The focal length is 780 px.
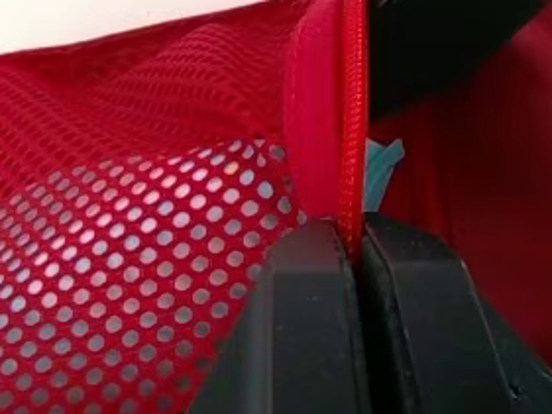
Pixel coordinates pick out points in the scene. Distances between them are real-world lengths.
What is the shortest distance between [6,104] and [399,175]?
9.6 cm

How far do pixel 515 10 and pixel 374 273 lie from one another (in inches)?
2.98

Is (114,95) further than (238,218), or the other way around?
(114,95)

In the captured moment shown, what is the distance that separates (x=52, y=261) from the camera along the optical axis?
0.454 ft

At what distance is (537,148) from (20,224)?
0.103 meters

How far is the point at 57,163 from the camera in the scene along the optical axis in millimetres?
157

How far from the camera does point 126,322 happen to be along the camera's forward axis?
0.127m

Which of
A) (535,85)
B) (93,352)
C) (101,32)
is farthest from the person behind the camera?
(101,32)

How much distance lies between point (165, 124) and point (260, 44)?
0.115 ft

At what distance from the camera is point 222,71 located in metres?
0.164

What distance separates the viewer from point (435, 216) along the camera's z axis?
0.145m

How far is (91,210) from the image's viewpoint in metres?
0.142

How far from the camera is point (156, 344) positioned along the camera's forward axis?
0.123 metres

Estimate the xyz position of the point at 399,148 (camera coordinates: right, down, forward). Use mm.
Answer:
(23, -11, 145)

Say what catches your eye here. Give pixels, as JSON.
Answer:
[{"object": "red zip strip", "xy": [329, 97]}]

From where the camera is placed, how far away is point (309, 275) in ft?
0.248

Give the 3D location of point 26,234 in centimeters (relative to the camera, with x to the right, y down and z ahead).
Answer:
(-4.7, 0.5, 14.6)

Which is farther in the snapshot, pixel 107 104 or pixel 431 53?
pixel 107 104
